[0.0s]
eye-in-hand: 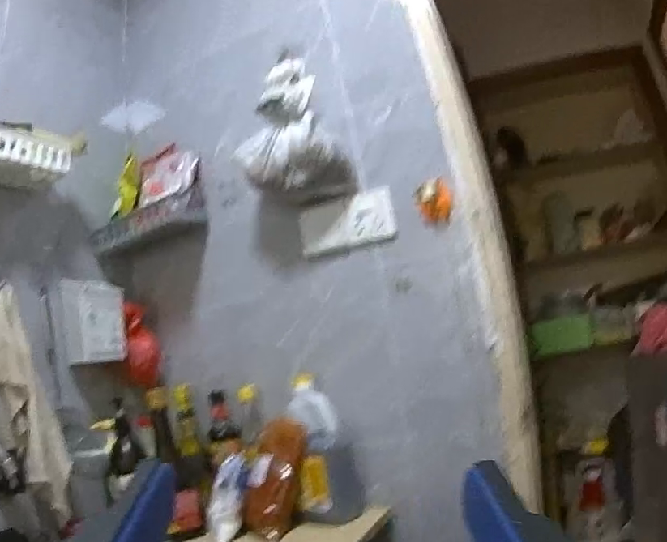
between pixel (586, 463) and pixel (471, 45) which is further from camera Probably pixel (471, 45).
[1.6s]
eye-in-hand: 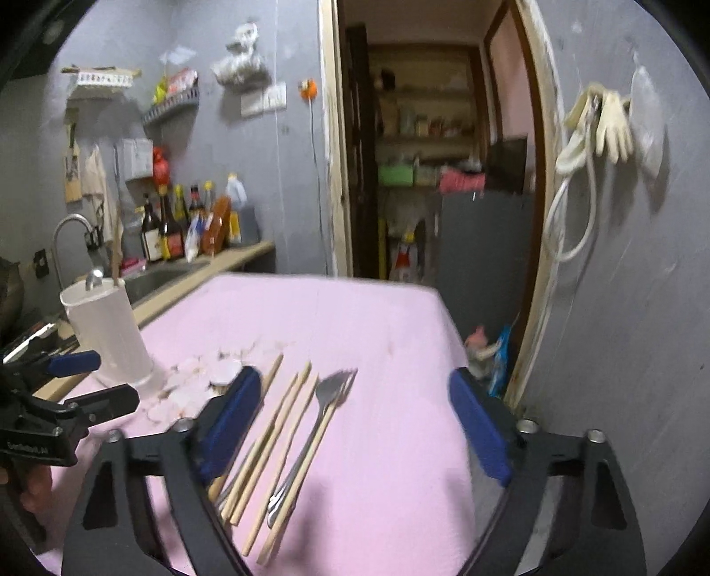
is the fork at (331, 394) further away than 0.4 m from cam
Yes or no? No.
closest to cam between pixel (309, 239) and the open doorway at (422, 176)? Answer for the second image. Pixel (309, 239) sits closer.
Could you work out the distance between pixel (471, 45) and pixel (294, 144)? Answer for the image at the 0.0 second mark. Around 1.557 m, point to point.
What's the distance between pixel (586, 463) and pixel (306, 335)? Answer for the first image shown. That's roughly 1.310 m.
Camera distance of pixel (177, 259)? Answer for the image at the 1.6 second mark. The camera is 0.797 m from pixel (177, 259).
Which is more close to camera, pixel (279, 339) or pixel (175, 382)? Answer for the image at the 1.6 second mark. The nearer one is pixel (175, 382).
